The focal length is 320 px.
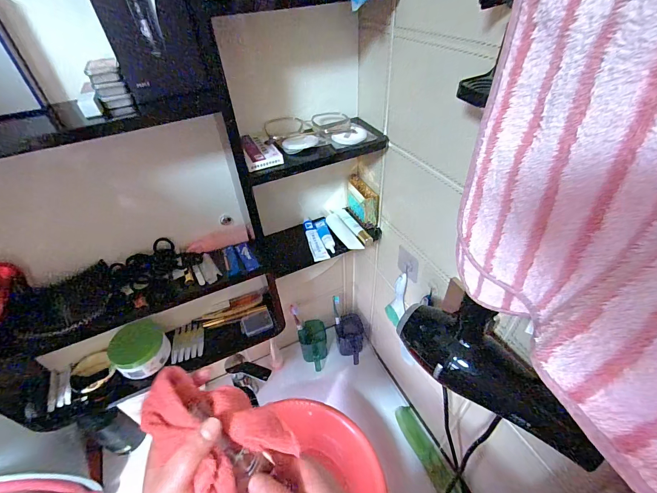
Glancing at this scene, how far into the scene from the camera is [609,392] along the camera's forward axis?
6.62 inches

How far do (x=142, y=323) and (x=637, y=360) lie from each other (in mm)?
722

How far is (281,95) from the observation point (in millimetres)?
565

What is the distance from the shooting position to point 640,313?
0.152m

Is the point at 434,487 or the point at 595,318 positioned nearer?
the point at 595,318

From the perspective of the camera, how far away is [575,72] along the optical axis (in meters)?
0.170

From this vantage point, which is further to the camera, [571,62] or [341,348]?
[341,348]

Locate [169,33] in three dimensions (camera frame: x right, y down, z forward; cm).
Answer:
(-16.8, -22.5, 33.8)

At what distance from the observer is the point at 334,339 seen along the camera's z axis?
36.42 inches

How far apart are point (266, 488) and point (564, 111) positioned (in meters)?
0.355

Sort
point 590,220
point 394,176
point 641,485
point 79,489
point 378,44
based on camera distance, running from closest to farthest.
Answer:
point 641,485 → point 590,220 → point 378,44 → point 394,176 → point 79,489

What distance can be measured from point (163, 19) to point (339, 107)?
31.1cm

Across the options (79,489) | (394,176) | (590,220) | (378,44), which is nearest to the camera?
(590,220)

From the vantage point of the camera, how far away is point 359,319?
2.984 feet

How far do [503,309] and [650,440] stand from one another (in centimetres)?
16.0

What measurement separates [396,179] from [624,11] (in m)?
0.394

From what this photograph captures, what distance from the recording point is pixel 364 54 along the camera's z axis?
1.645 feet

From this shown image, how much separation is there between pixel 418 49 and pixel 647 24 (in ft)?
1.070

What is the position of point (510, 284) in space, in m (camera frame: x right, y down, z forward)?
(0.155, 0.033, 0.272)

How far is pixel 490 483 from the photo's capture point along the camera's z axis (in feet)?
1.890

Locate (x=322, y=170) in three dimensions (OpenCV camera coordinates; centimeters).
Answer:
(-1.2, -15.8, 66.3)

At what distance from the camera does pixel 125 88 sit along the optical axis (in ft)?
1.155

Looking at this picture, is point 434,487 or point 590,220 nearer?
point 590,220
